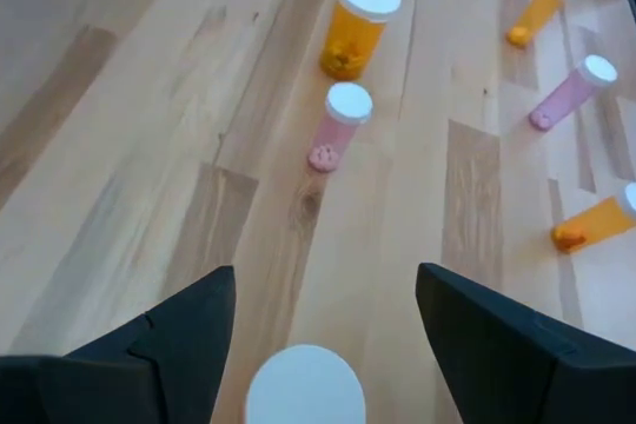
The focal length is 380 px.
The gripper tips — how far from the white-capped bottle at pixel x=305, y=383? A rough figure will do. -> 6 cm
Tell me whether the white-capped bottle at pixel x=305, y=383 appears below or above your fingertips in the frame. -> below
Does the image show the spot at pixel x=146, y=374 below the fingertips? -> yes
